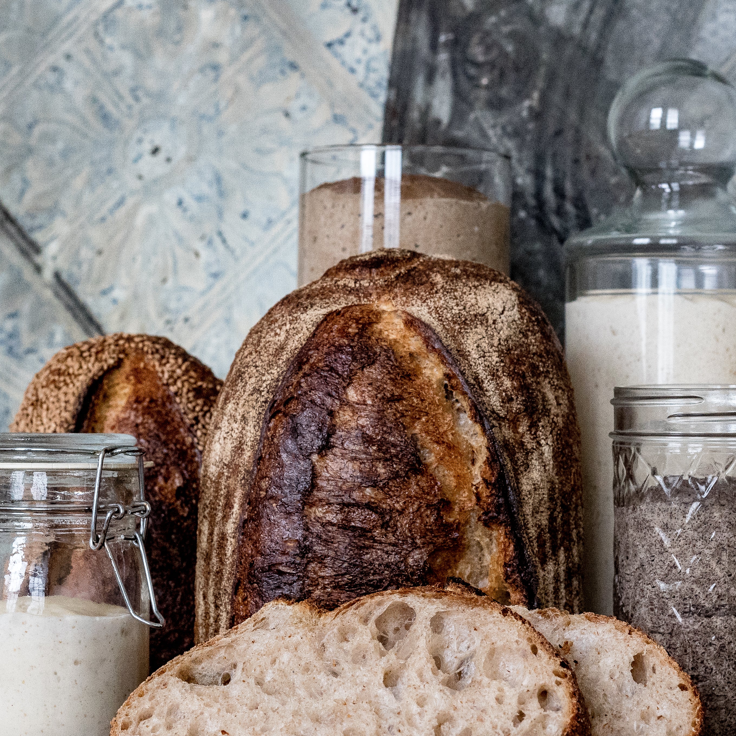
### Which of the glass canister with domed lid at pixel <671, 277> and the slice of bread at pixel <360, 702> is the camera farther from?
The glass canister with domed lid.

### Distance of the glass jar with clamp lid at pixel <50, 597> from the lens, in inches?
24.9 inches.

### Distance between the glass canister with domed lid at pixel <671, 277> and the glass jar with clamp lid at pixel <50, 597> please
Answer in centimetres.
26.7 centimetres.

